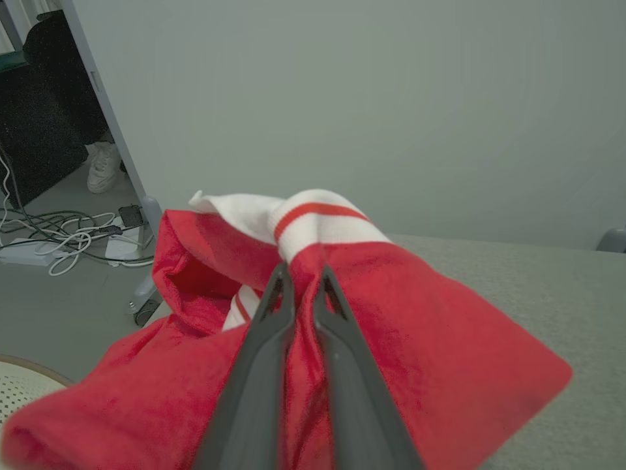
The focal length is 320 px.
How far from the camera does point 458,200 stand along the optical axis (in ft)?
1.863

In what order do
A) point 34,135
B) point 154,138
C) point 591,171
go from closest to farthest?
1. point 591,171
2. point 154,138
3. point 34,135

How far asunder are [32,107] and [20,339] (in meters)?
0.720

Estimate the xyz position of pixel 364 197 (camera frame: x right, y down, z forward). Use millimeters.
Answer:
(94, -69, 602)

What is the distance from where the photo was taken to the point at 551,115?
1.485 feet

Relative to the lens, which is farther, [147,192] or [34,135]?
[34,135]

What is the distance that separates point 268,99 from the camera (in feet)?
1.711

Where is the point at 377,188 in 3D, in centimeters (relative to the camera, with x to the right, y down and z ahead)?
(11.6, -8.4, 58.5)

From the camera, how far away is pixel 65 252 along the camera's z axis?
0.881 meters

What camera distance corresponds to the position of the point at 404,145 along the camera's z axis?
525 mm

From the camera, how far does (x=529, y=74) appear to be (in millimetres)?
427

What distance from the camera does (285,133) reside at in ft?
1.817

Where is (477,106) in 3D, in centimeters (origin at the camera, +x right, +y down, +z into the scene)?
(24.0, -18.7, 46.6)

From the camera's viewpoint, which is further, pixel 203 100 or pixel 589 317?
pixel 203 100

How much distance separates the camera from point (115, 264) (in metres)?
0.839

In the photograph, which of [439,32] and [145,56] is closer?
[439,32]

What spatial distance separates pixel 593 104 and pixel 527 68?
11.1 centimetres

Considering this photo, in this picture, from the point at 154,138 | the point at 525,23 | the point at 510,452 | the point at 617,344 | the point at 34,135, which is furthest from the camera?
the point at 34,135

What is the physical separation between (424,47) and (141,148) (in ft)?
1.811

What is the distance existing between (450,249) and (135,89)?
1.908 feet

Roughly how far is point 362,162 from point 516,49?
0.860 feet

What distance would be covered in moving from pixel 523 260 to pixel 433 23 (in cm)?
32.1

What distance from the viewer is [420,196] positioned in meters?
0.577
